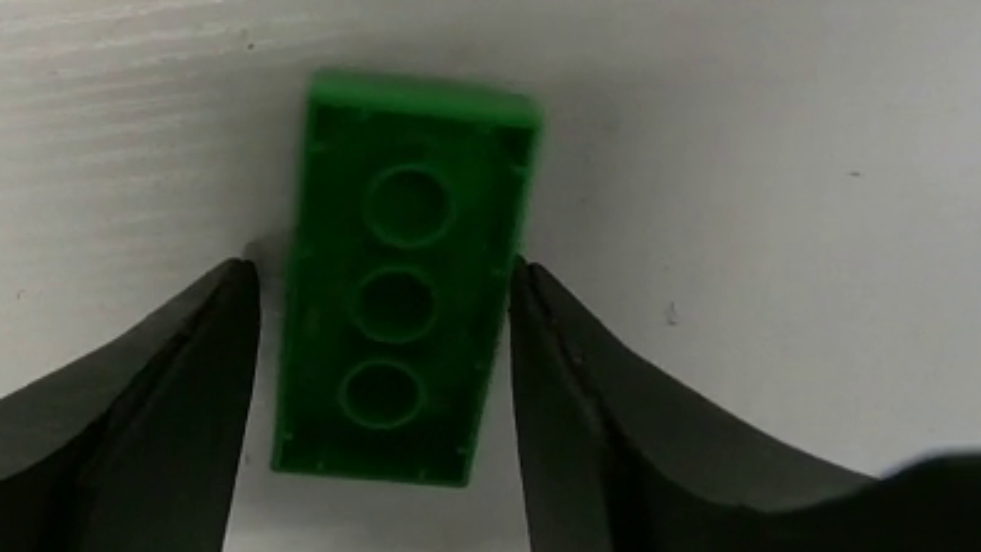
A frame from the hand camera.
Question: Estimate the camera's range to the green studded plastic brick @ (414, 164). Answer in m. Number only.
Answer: 0.132

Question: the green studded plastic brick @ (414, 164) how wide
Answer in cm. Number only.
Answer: 3.1

